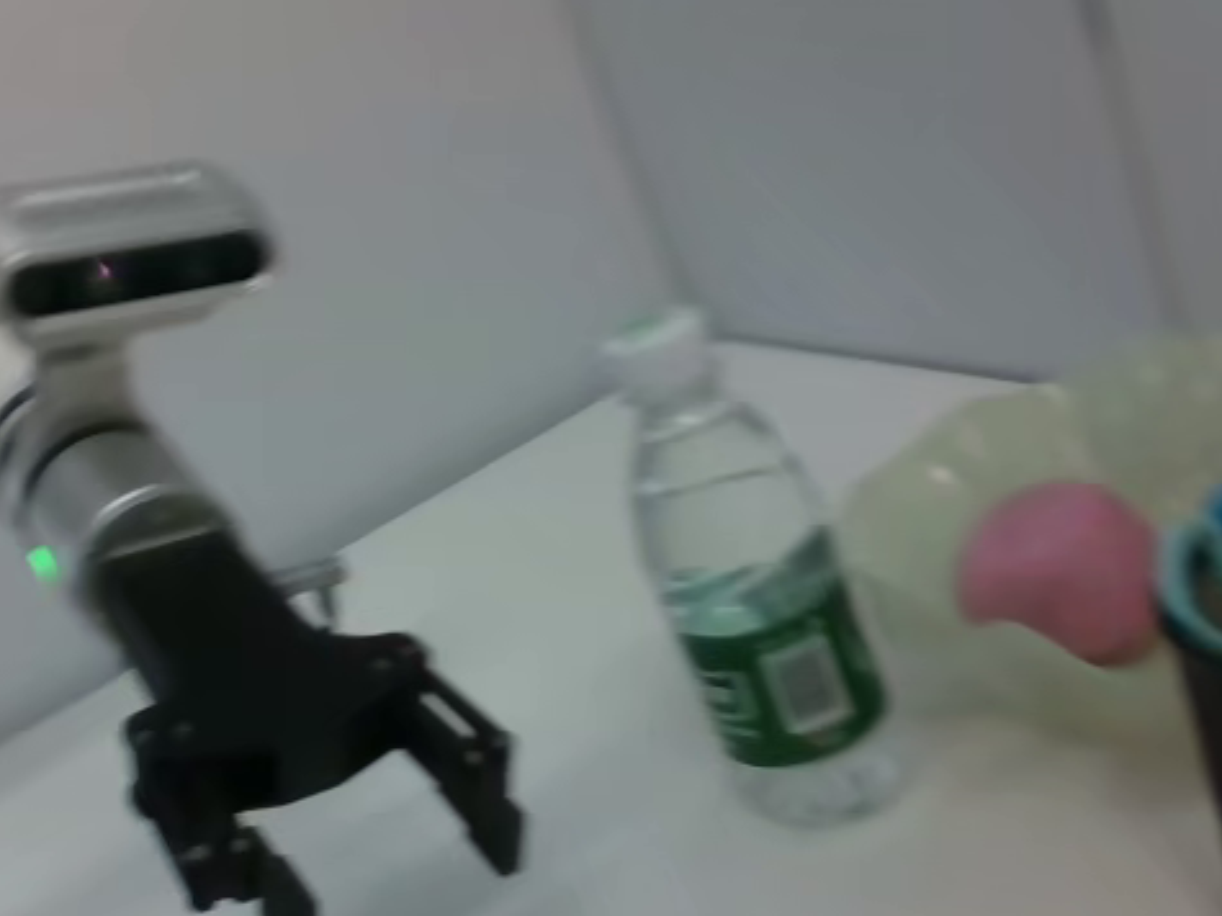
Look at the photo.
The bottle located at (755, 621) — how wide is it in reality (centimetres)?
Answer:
Around 5.9 centimetres, I'd say.
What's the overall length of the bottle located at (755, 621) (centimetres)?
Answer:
Approximately 17.9 centimetres.
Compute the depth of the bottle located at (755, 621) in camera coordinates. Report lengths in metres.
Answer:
Close to 0.490 metres.
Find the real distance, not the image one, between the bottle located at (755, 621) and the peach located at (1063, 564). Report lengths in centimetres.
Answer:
About 11.0 centimetres, straight-line.
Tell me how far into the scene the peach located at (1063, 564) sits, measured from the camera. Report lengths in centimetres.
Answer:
51.5 centimetres from the camera.
